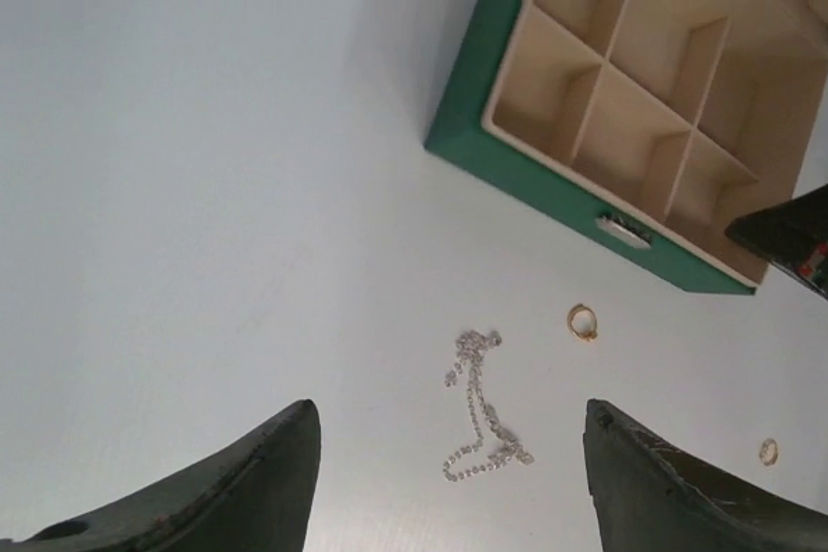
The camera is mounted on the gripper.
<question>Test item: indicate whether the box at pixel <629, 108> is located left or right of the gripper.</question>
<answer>Right.</answer>
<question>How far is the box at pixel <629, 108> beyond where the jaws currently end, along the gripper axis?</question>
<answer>Around 276 millimeters.</answer>
